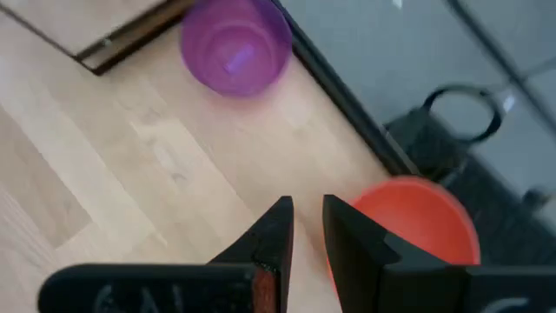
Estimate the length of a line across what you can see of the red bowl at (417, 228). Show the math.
True size ≈ 12.0 cm
Edge pixels: (374, 186), (479, 244)
Size in pixels = √((479 - 374)² + (244 - 186)²) = 120 px
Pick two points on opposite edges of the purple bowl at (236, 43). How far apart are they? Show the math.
True size ≈ 12.4 cm
Edge pixels: (181, 48), (291, 48)
Size in pixels = 291 - 181 = 110 px
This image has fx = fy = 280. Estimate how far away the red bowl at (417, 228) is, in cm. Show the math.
Distance from the camera = focal length × true size / size in pixels = 280 × 12.0 / 120 = 28.0 cm
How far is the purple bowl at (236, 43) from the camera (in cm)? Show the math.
Distance from the camera = focal length × true size / size in pixels = 280 × 12.4 / 110 = 31.6 cm
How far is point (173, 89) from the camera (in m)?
0.326
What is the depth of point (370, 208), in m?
0.309
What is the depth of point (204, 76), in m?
0.320
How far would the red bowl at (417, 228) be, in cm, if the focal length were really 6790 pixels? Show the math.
Distance from the camera = focal length × true size / size in pixels = 6790 × 12.0 / 120 = 679.0 cm
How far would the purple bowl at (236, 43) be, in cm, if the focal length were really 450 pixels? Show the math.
Distance from the camera = focal length × true size / size in pixels = 450 × 12.4 / 110 = 50.7 cm
